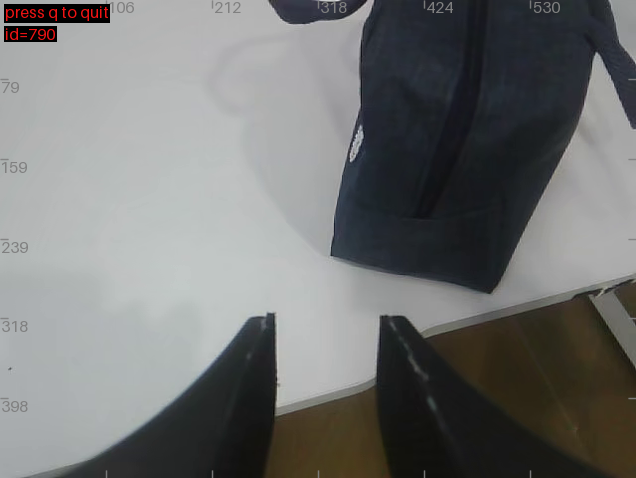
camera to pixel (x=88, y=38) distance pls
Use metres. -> 0.563
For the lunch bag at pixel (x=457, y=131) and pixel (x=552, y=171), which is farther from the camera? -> pixel (x=552, y=171)
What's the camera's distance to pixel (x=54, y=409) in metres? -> 0.325
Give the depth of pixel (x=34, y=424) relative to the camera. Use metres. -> 0.320
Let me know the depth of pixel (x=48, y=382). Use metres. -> 0.336
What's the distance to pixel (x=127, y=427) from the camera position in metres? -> 0.318
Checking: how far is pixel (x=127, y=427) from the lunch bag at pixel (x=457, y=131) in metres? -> 0.271
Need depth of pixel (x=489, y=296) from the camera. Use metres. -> 0.362
